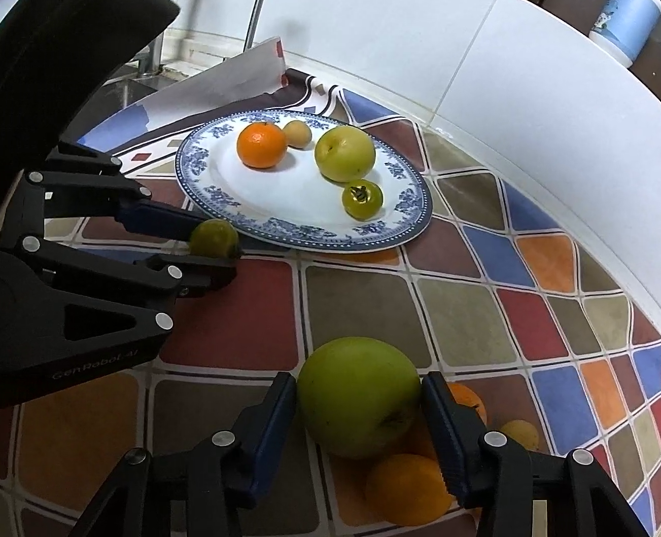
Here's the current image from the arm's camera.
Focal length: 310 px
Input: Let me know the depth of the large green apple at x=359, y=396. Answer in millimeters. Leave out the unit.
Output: 95
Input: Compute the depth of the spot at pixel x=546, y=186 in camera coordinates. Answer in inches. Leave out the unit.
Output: 11.3
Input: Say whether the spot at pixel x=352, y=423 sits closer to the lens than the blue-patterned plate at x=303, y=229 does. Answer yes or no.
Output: yes
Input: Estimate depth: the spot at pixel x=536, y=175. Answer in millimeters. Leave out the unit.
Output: 288
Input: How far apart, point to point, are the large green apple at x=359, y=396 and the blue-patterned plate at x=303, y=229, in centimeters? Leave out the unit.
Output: 12.5
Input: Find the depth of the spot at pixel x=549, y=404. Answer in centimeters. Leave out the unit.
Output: 16.6
